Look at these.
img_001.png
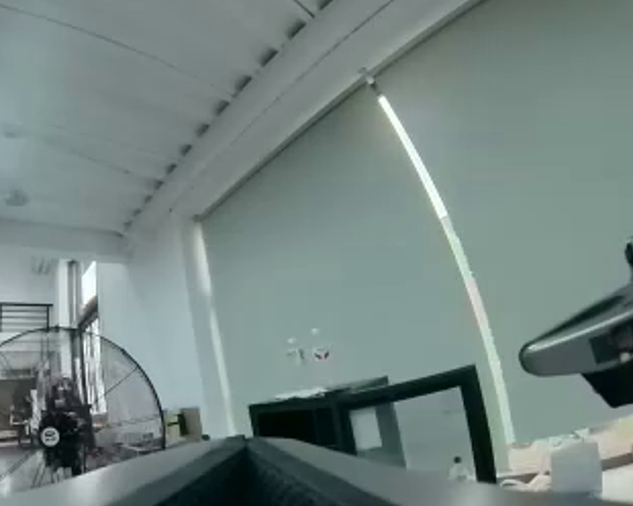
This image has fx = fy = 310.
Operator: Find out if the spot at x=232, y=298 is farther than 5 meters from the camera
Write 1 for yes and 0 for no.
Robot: 0
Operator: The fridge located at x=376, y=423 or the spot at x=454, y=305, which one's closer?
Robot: the fridge located at x=376, y=423
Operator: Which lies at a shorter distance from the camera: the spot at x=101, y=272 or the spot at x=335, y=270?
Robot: the spot at x=335, y=270
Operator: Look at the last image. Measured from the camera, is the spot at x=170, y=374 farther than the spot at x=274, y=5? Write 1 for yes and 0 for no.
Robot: 1
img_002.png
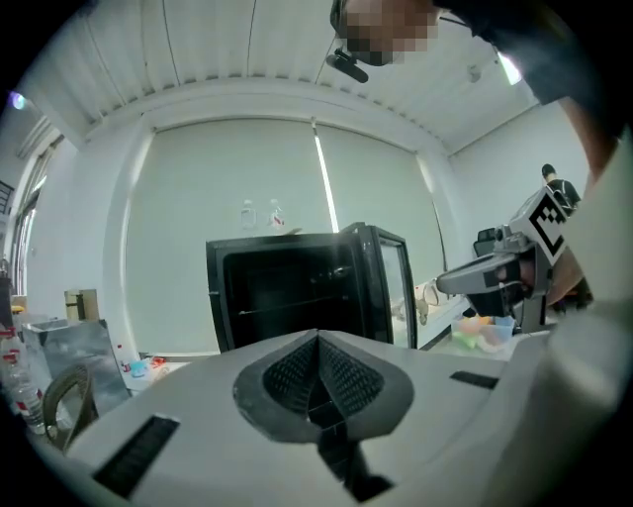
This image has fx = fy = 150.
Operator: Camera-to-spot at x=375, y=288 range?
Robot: 0.36 meters
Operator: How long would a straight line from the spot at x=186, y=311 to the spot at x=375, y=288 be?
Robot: 1.21 meters
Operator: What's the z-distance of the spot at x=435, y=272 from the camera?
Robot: 1.62 meters
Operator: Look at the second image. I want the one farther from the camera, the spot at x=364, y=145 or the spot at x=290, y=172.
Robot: the spot at x=364, y=145
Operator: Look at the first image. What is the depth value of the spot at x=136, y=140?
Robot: 2.09 meters
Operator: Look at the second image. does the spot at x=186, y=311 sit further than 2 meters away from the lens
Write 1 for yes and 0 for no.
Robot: 0
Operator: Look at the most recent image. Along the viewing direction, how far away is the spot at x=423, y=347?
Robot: 1.10 meters
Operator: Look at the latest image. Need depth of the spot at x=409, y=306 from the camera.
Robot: 0.59 meters
